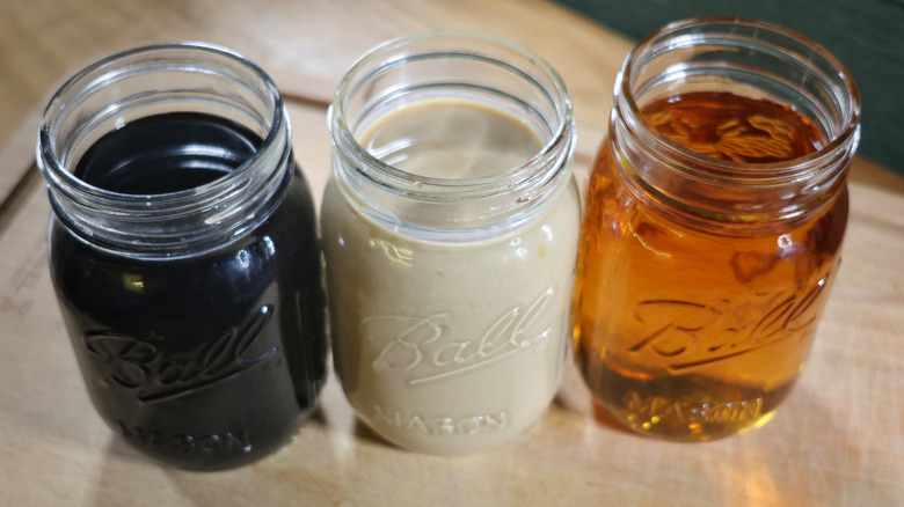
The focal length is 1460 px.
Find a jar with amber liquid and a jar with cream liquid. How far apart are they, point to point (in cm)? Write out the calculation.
Jar with amber liquid: pixel (712, 227), depth ≈ 43.1 cm
Jar with cream liquid: pixel (450, 239), depth ≈ 41.8 cm
Difference across the image ≈ 7.7 cm
Depth difference = 43.1 - 41.8 = 1.3 cm
Total distance = sqrt(difference across the image^2 + depth difference^2) = sqrt(7.7^2 + 1.3^2) = 7.8 cm
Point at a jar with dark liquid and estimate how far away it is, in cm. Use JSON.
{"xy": [187, 254], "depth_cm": 41.8}
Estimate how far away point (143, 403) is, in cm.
45.1
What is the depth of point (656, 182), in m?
0.433
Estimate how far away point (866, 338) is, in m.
0.533
